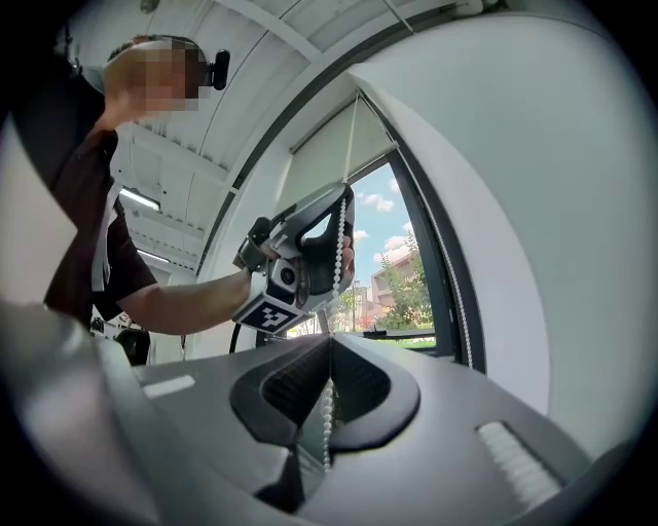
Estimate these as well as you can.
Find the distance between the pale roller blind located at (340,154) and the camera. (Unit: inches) 24.5in
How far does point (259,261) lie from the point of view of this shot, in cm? 17.3cm
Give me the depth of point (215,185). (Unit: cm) 172.6cm
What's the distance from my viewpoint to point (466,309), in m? 0.207m
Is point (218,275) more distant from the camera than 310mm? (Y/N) Y
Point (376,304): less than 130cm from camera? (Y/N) Y
